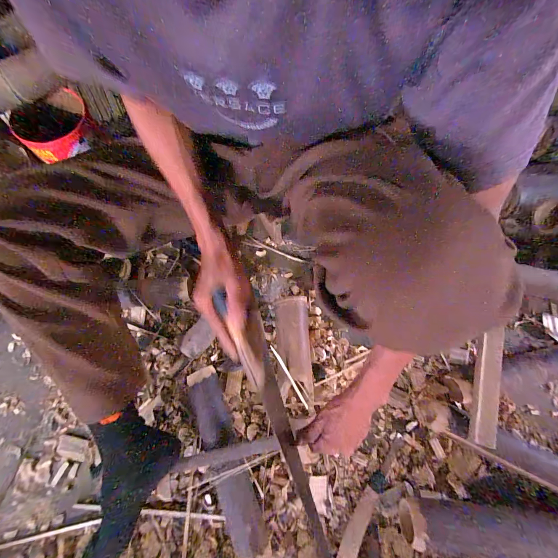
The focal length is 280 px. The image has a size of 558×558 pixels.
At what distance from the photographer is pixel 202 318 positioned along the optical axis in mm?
549

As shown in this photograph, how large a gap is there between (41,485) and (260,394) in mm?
419

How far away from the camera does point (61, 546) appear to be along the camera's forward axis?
18.63 inches

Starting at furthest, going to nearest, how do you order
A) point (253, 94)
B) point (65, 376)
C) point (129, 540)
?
point (65, 376) > point (129, 540) > point (253, 94)

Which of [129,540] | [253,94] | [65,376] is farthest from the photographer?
[65,376]

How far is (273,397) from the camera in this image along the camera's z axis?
21.60 inches

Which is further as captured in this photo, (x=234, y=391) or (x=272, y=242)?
(x=272, y=242)

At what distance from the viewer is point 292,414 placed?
1.752 feet

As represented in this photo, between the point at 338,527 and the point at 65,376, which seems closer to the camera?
the point at 338,527

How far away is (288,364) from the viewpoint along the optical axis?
0.540 m

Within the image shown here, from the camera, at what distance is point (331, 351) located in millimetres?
581

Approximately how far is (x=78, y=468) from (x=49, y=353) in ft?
0.749

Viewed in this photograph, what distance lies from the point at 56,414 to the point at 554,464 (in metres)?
0.935

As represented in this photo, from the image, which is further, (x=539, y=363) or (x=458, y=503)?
(x=539, y=363)

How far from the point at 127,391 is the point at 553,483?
30.62 inches

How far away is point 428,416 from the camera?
0.526m

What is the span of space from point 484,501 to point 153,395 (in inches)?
24.88

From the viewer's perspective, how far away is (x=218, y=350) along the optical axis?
0.575m

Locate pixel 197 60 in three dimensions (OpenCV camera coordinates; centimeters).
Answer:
(-6.7, -18.0, 22.7)

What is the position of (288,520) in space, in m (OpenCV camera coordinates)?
(0.017, 0.423, 0.484)

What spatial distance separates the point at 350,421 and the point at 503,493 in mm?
362

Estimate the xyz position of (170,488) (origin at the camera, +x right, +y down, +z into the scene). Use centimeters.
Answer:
(-19.8, 38.2, 50.4)

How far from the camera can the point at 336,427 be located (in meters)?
0.386
